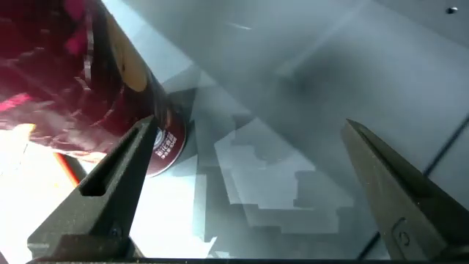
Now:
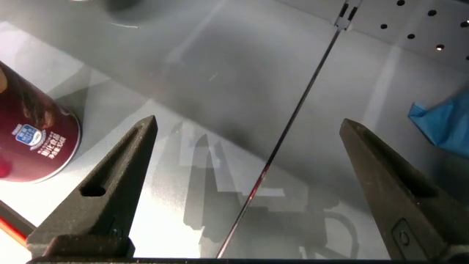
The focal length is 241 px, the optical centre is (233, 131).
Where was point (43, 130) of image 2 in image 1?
[164, 130]
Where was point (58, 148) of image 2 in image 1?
[169, 149]
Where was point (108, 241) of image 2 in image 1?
on the gripper
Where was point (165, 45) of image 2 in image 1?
[278, 56]
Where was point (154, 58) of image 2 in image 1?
[265, 67]
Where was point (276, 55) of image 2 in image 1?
[405, 87]
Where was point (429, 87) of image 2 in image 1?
out of view
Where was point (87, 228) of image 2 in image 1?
on the gripper
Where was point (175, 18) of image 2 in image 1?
[292, 28]
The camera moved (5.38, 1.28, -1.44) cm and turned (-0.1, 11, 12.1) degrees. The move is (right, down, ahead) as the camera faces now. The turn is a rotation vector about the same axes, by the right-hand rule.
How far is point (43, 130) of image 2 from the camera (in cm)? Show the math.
In image 1: (164, 130)
Lens distortion: small
Corrected for the turn = (164, 130) rotated by (0.1, -11, -12.1) degrees = (112, 150)
Parallax in x = 112 − 43 = 69 px
Pixels from centre = 112 − 233 = -121 px
Depth = (focal length × move right − pixels from centre × move ahead) / parallax = (241 × 5.38 − (-121) × (-1.44)) / 69 = (1296.58 − 174.24) / 69 = 1122.34 / 69 = 16.3 cm
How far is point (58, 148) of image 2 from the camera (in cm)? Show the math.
In image 1: (169, 149)
Lens distortion: small
Corrected for the turn = (169, 149) rotated by (0.1, -11, -12.1) degrees = (122, 169)
Parallax in x = 122 − 58 = 64 px
Pixels from centre = 122 − 233 = -111 px
Depth = (focal length × move right − pixels from centre × move ahead) / parallax = (241 × 5.38 − (-111) × (-1.44)) / 64 = (1296.58 − 159.84) / 64 = 1136.74 / 64 = 17.8 cm
